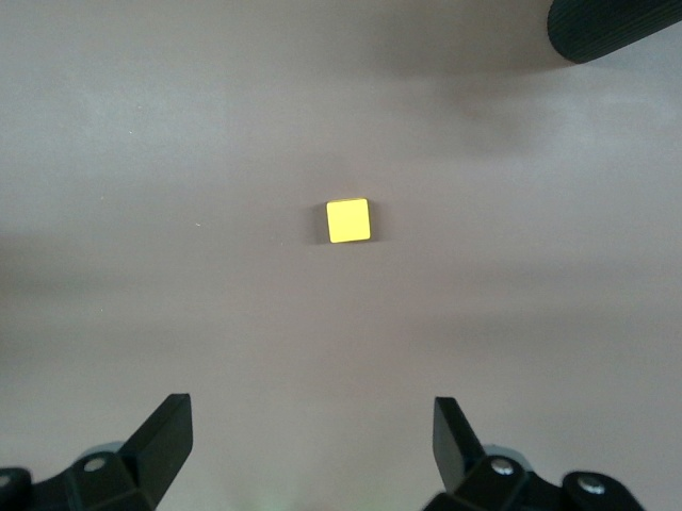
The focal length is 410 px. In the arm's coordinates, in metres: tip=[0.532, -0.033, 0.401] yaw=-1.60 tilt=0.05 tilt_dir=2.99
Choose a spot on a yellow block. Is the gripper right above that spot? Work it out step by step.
Yellow block: pixel (348, 213)
Where the gripper would land: (334, 251)
Error right in the image ≈ 0.019 m
Error up in the image ≈ 0.055 m
Image right, in the arm's axes = (cos(yaw), sin(yaw)) = (cos(-1.60), sin(-1.60)) = (-0.029, -1.000)
Image up, in the arm's axes = (-sin(yaw), cos(yaw)) = (1.000, -0.029)
Move = error right × image right + error up × image up = 0.019 × (-0.029, -1.000) + 0.055 × (1.000, -0.029) = (0.054, -0.021) m
Goal = tip + move = (0.532, -0.033) + (0.054, -0.021) = (0.586, -0.054) m
Distance to move = √(0.054² + (-0.021)²) = 0.058 m
Lined up (within 0.02 m)? 0.058 ≥ 0.02, so no
